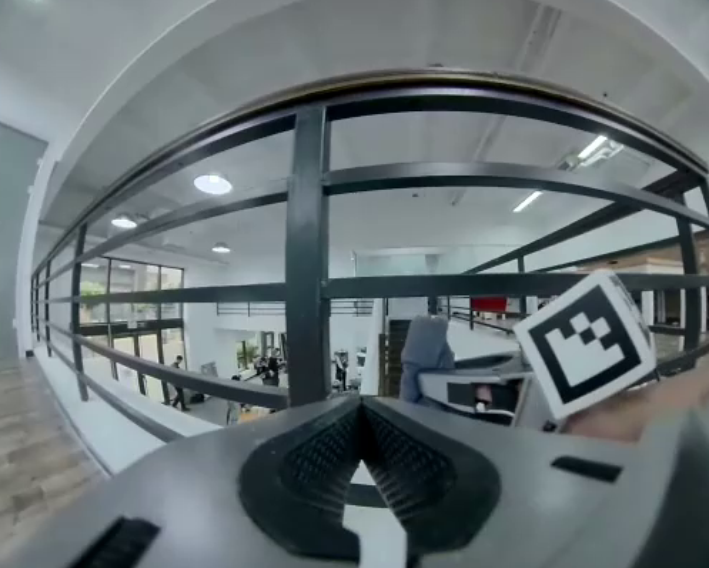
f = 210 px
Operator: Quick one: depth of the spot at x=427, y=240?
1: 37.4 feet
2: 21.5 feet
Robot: 2
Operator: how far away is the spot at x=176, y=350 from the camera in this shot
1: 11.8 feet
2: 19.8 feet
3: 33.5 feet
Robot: 2
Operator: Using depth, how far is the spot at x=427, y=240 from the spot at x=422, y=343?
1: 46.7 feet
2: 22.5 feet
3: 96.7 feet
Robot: 2
